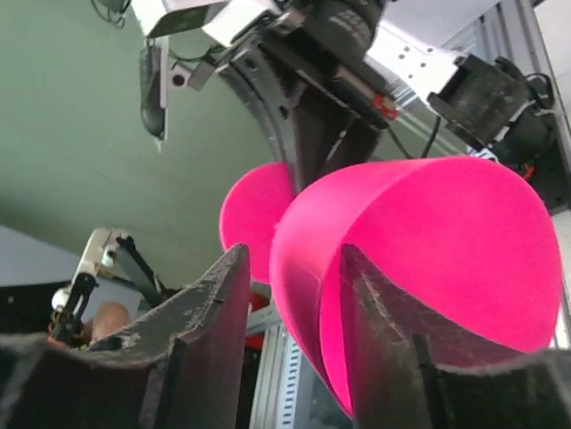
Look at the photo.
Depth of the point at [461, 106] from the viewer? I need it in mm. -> 464 millimeters
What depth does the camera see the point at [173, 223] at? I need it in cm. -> 175.4 centimeters
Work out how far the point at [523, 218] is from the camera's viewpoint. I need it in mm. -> 170 millimeters
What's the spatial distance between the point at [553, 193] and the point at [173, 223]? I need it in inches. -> 57.5 inches
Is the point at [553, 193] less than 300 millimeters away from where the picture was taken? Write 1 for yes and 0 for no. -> 0
